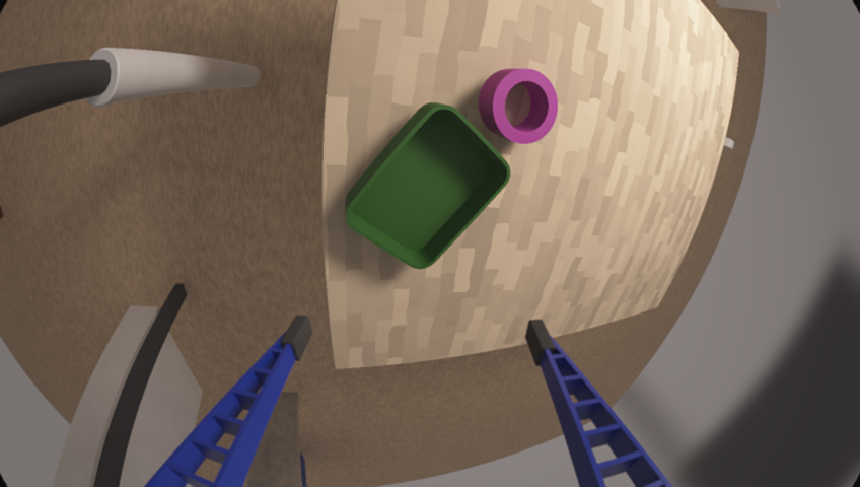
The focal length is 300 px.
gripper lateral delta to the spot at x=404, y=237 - Left: 3.8 cm.
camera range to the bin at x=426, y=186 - 45.6 cm.
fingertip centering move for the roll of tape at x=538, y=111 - Right: 17.1 cm and up: 11.9 cm.
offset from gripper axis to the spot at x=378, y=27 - Left: 6.3 cm and up: 22.8 cm.
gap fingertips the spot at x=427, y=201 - 34.3 cm.
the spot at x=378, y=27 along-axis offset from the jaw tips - 29.5 cm.
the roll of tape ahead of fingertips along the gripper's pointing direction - 35.3 cm.
